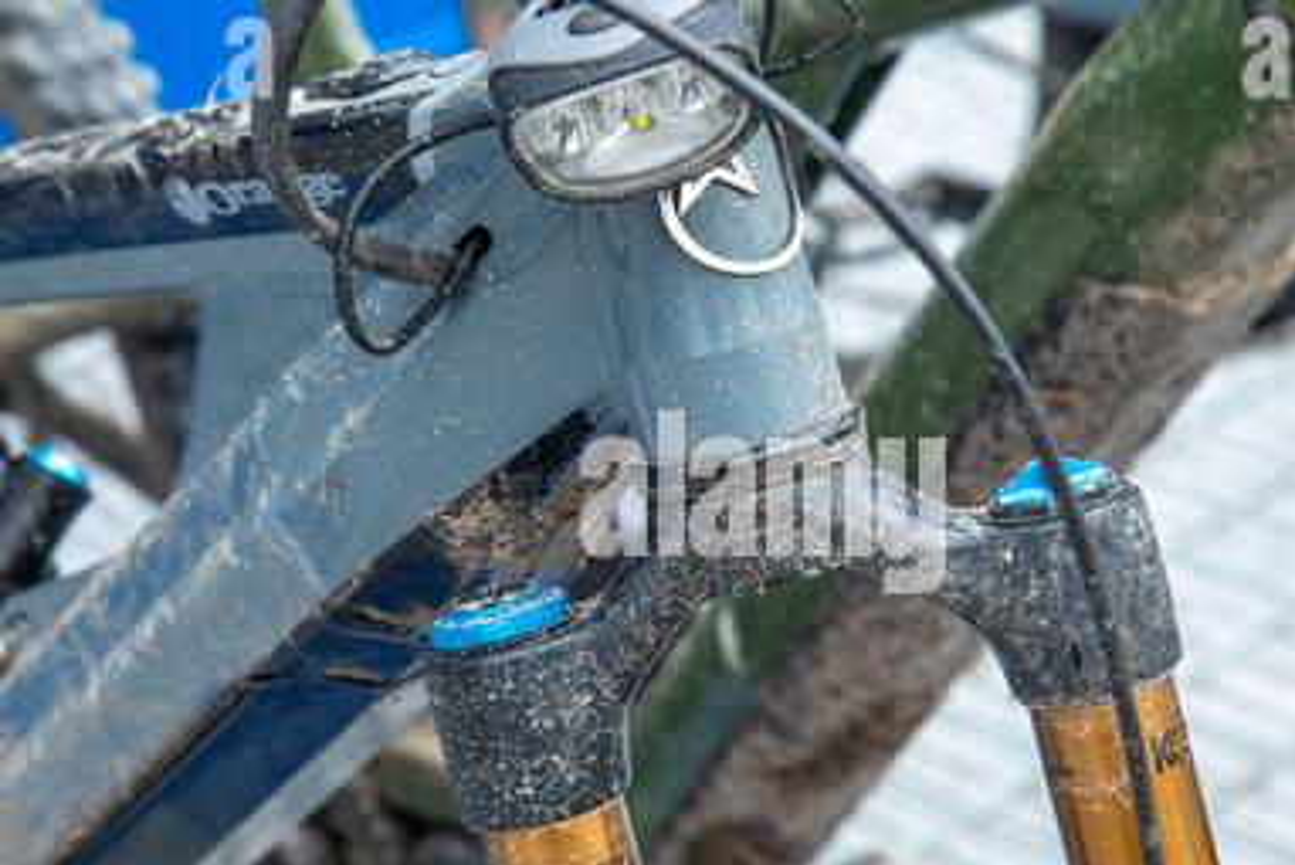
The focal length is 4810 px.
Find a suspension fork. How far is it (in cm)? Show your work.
Pixel: (991, 578)
Edges: (449, 754), (1174, 714)
Size in pixels = √((1174 − 449)² + (754 − 714)²) = 726 px
Real size ≈ 17.5 cm
Depth = focal length × real size / size in pixels = 4810 × 17.5 / 726 = 115.9 cm
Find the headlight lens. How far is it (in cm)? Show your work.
Pixel: (628, 133)
Edges: (520, 161), (747, 106)
Size in pixels = √((747 − 520)² + (161 − 106)²) = 234 px
Real size ≈ 5.3 cm
Depth = focal length × real size / size in pixels = 4810 × 5.3 / 234 = 108.9 cm
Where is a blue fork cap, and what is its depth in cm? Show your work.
Pixel: (503, 622)
Edges: (432, 639), (571, 602)
Size in pixels = √((571 − 432)² + (639 − 602)²) = 144 px
Real size ≈ 3.5 cm
Depth = focal length × real size / size in pixels = 4810 × 3.5 / 144 = 116.9 cm
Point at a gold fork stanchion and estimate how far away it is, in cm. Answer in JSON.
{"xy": [1120, 856], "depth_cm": 116.2}
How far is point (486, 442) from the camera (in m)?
1.216
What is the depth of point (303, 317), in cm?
128.0
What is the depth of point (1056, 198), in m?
1.460
